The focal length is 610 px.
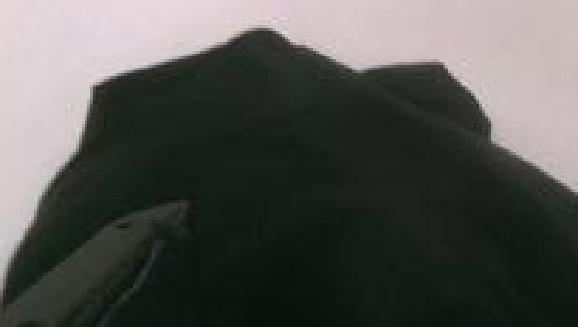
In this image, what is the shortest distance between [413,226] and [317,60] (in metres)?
0.09

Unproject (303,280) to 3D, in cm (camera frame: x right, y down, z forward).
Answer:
(0.5, 3.3, 17.3)

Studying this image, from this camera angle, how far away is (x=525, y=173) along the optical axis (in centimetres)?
20.3

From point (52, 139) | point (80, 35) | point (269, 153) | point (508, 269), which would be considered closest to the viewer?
point (508, 269)

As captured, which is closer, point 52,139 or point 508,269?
point 508,269

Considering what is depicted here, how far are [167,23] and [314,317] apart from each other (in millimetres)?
175

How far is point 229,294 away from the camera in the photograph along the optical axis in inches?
6.89

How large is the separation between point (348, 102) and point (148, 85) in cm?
7.8

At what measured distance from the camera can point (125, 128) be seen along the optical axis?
0.23m

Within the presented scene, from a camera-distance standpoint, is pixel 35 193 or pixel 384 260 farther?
pixel 35 193

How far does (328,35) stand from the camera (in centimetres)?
28.2

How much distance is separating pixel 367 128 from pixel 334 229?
46 millimetres

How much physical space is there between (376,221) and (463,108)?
0.272ft

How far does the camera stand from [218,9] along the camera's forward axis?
0.979 ft

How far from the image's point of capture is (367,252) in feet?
0.57

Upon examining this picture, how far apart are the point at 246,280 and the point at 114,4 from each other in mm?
180

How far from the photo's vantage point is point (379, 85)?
0.742 feet

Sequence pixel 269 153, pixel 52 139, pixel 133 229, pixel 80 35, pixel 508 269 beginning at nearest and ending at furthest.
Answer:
pixel 133 229, pixel 508 269, pixel 269 153, pixel 52 139, pixel 80 35

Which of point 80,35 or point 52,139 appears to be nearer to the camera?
point 52,139

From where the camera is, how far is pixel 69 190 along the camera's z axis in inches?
8.46

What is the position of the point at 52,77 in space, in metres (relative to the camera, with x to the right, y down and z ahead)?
(-0.095, -0.035, 0.272)

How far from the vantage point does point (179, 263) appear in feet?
0.31

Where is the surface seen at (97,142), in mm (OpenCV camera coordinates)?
(-66, -7, 230)
